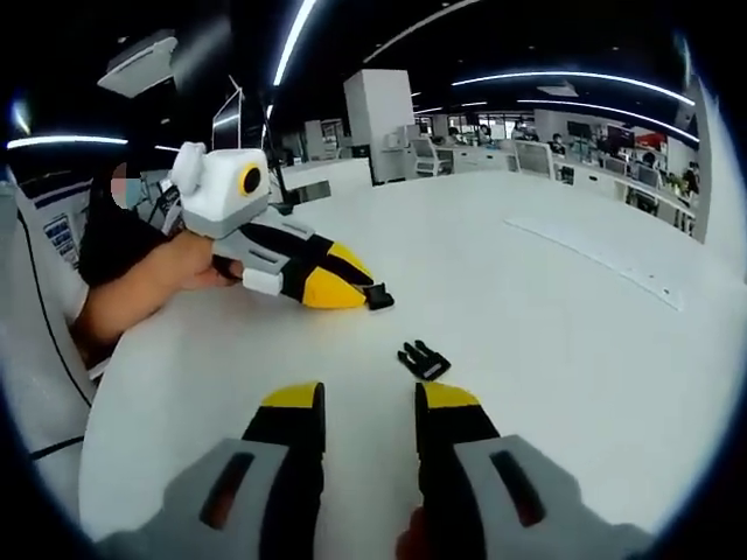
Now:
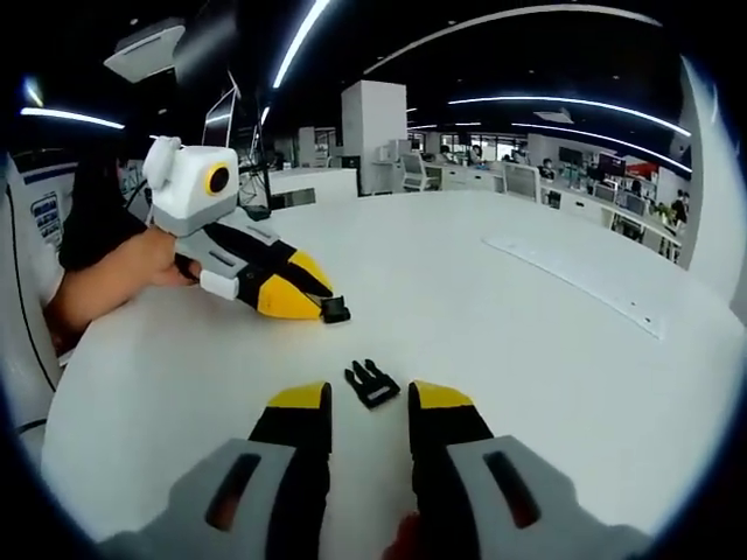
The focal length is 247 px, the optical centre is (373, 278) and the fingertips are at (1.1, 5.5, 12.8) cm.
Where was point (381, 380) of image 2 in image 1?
[433, 358]
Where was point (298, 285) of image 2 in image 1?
[341, 275]
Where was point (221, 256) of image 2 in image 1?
[262, 253]
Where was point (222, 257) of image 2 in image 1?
[263, 254]
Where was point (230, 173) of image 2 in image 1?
[261, 172]
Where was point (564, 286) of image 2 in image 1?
[584, 263]
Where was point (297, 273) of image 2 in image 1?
[337, 264]
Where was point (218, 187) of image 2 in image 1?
[252, 187]
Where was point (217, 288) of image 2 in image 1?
[261, 285]
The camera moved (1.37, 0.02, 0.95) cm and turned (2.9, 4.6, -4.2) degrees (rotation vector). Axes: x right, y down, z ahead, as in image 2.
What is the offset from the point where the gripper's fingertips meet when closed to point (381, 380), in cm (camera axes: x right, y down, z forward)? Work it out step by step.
In image 1: (433, 358)
Lens distortion: too large to triangulate
Depth by eye ≈ 13.3 cm
Right of the camera ≈ 0.5 cm
Down from the camera ≈ 5.8 cm
Offset = (right, down, depth) − fingertips = (0.5, 5.8, 13.3) − (1.1, 5.5, 12.8) = (-0.6, 0.3, 0.5) cm
If I closed now, would that point be between the fingertips? maybe
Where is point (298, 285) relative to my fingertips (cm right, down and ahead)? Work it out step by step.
In image 1: (341, 275)
Lens distortion: too large to triangulate
Depth by eye ≈ 19.9 cm
Right of the camera ≈ -6.3 cm
Down from the camera ≈ 0.6 cm
Offset = (right, down, depth) − fingertips = (-6.3, 0.6, 19.9) − (1.1, 5.5, 12.8) = (-7.4, -4.9, 7.1) cm
If I closed now, would that point be between the fingertips? no
